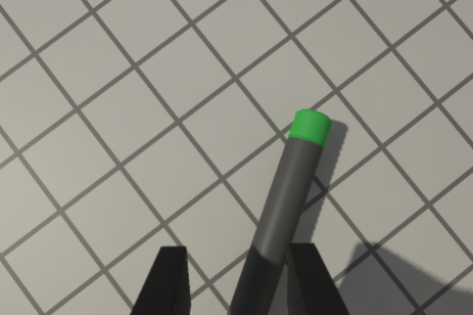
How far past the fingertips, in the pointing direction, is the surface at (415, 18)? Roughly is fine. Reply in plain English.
Ignoring sideways offset, the surface at (415, 18) is ahead of the fingertips along the gripper's pointing direction by 3 inches.
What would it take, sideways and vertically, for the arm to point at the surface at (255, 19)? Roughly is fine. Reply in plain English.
Aligning the claw with the surface at (255, 19) in the tool frame takes 0 inches to the right and 3 inches up.
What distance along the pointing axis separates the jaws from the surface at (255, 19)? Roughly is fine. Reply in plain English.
Moving straight along its axis, the tool tip reaches the level of the surface at (255, 19) after 3 inches.
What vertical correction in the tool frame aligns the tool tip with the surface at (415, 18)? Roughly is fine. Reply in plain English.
The up/down move of the end effector in its own frame that lines it up with the surface at (415, 18) is 3 inches up.
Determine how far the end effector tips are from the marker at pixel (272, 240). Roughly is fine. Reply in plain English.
From the fingertips, the distance to the marker at pixel (272, 240) comes to 1 inch.
